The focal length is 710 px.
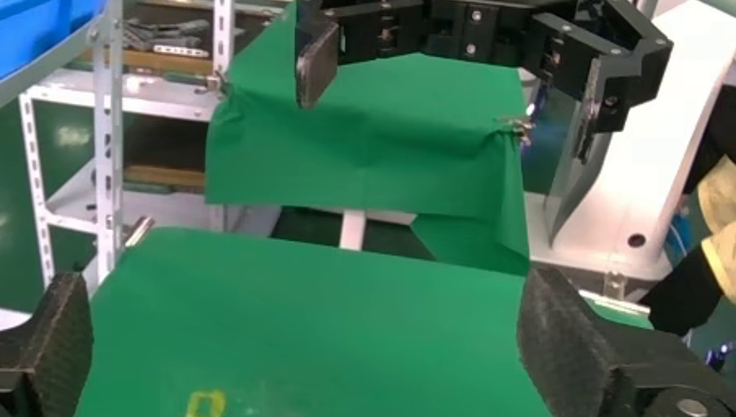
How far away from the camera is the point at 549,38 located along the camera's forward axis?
1.056 ft

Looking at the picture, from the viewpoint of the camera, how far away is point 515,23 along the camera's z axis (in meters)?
0.330

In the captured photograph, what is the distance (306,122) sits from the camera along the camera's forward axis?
3.315 feet

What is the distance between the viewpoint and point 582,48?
0.309 metres

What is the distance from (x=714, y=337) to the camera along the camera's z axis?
7.121 ft

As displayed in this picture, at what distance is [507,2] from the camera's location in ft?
1.065

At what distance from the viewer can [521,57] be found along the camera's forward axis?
1.112ft

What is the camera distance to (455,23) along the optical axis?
0.332 m
